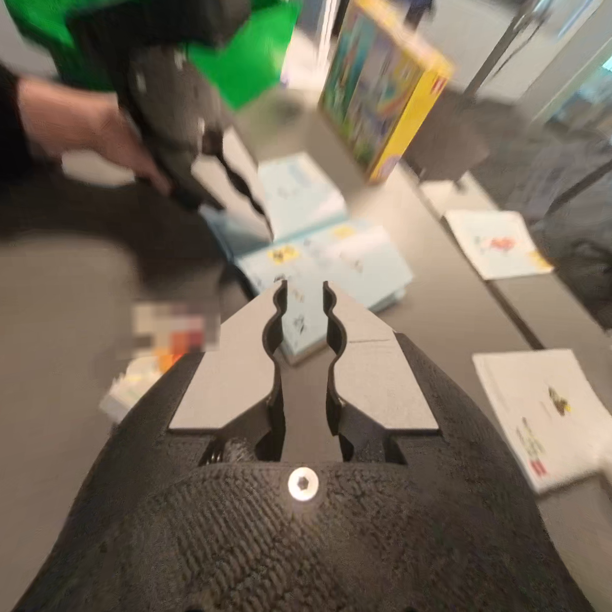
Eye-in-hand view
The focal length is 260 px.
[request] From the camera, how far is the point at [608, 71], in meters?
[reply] Maybe 3.578m.
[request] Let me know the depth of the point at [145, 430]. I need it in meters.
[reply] Its depth is about 0.064m.
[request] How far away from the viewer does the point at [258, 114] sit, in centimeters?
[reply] The depth is 40.3cm.
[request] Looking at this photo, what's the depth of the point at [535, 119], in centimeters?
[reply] About 375.3cm from the camera.
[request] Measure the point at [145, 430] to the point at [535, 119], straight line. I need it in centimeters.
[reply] approx 572.1cm
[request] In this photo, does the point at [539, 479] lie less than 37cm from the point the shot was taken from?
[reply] yes
